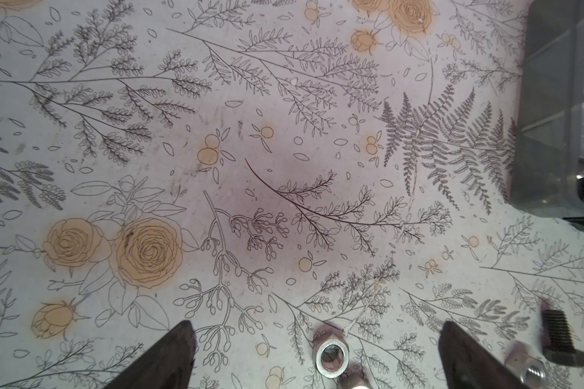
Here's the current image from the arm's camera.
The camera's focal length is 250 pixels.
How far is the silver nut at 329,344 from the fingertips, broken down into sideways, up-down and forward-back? right 8 millimeters, down 63 millimeters and forward 39 millimeters
